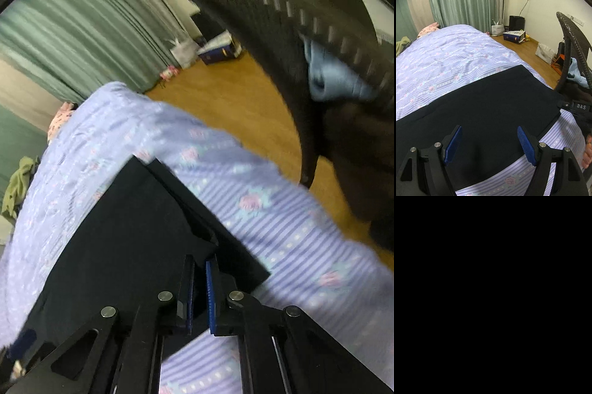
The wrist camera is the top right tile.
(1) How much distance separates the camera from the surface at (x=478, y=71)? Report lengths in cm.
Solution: ~27.4 centimeters
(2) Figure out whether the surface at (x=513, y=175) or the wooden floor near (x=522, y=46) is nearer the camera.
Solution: the surface at (x=513, y=175)
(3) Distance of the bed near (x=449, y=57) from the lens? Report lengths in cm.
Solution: ~32.9 centimeters
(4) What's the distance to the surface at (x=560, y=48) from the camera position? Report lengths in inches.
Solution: ~41.0 inches
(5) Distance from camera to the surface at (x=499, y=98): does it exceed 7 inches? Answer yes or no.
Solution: yes
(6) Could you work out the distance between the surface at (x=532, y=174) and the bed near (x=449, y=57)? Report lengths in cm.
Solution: ~46.1 centimeters
